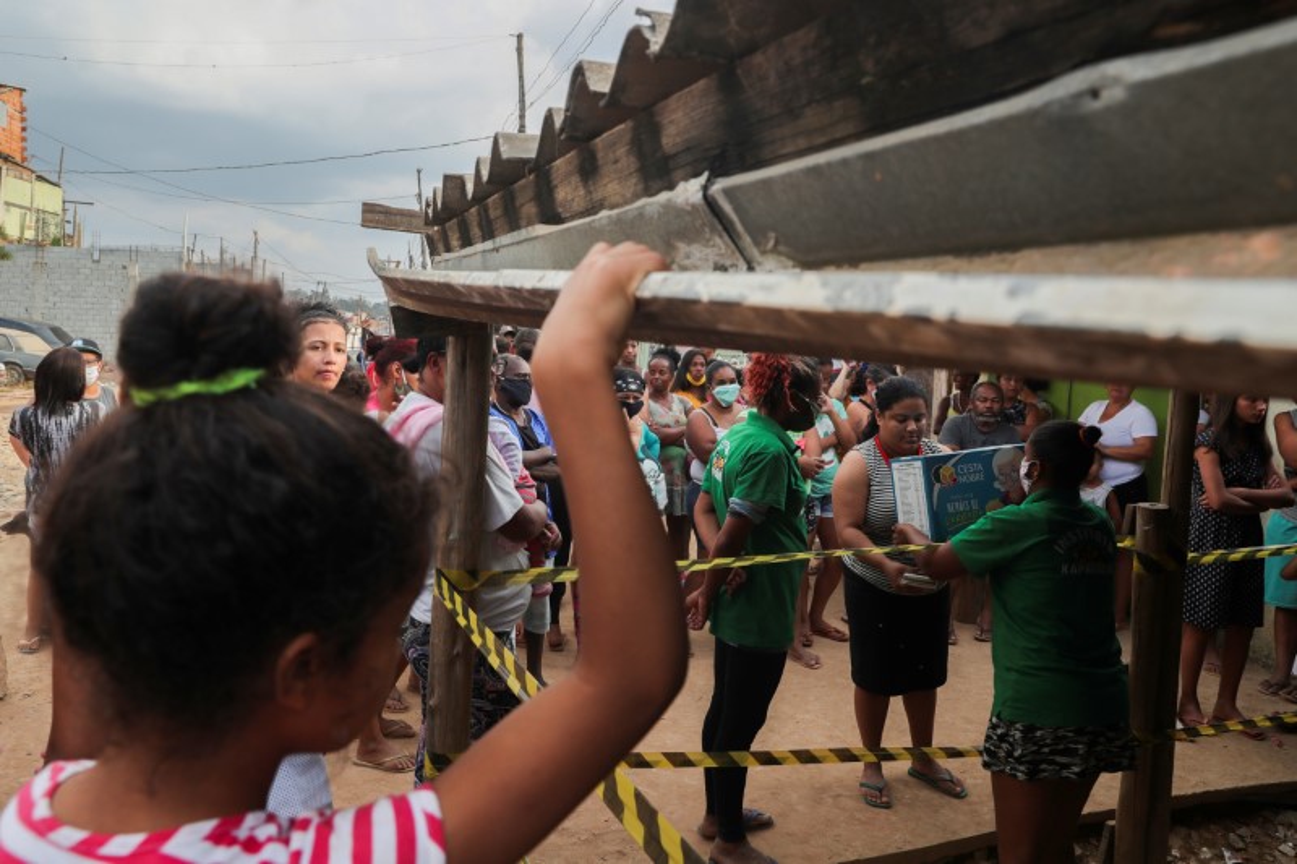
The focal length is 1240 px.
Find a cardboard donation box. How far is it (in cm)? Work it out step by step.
Location: (955, 488)
Edges: (897, 503), (1017, 472)
Span in pixels = √((1017 - 897)² + (503 - 472)²) = 124 px
True span ≈ 33.7 cm
Distance = focal length × true span / span in pixels = 1240 × 33.7 / 124 = 337.0 cm
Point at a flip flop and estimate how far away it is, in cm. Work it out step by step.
Location: (748, 822)
Edges: (699, 834), (774, 817)
Span in pixels = √((774 - 699)² + (834 - 817)²) = 77 px
True span ≈ 22.2 cm
Distance = focal length × true span / span in pixels = 1240 × 22.2 / 77 = 357.5 cm
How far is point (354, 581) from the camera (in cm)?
143.7
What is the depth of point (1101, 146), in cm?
124.4
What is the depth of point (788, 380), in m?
3.379
